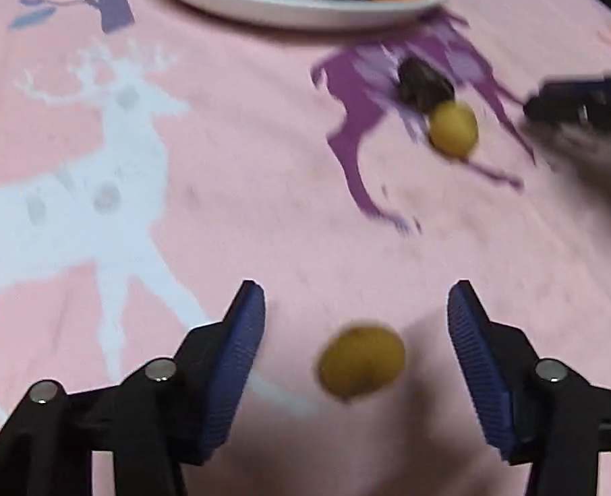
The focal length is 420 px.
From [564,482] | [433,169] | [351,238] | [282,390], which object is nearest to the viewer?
[564,482]

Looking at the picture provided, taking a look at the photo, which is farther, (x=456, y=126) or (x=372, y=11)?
(x=372, y=11)

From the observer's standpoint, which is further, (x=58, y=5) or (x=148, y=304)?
(x=58, y=5)

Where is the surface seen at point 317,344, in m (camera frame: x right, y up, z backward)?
(0.004, -0.034, -0.144)

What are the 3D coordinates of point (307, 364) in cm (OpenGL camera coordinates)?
(0.0, -4.0, -14.0)

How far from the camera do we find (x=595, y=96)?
0.16m

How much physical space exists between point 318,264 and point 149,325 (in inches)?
2.68

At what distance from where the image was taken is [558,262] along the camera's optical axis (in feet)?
0.55

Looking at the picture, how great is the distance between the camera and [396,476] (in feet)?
0.40

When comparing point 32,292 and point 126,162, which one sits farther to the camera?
point 126,162

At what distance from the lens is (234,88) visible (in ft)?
0.68

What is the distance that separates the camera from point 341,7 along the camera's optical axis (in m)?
0.20

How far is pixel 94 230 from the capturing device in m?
0.15

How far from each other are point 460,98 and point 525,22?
170mm

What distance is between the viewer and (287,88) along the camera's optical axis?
0.21 m

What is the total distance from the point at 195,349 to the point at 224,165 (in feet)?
0.35

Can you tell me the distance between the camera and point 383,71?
0.23 meters

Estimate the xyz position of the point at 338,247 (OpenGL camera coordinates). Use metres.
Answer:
(0.013, 0.000, -0.165)

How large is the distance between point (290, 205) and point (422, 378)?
0.287 ft

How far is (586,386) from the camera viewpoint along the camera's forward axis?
65 millimetres

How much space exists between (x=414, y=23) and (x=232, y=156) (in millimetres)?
184

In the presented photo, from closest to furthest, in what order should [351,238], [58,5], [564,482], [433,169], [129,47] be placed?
[564,482], [351,238], [433,169], [129,47], [58,5]

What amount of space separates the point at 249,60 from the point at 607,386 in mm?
247
